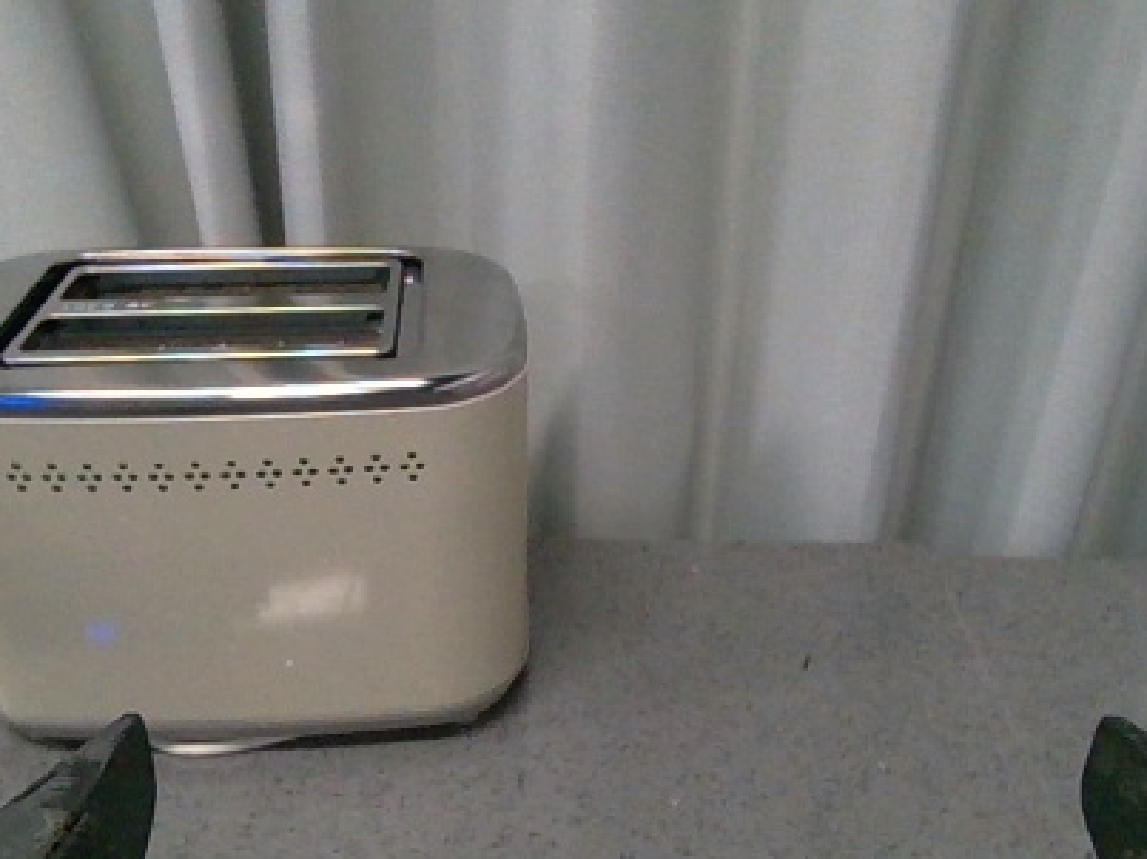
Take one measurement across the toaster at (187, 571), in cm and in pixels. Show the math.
Real size: about 22.2 cm
Edges: (187, 251), (187, 749)
Size in pixels = 749 - 251 = 498 px
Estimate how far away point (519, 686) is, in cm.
53.6
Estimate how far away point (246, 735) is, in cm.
49.1
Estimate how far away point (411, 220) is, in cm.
62.2
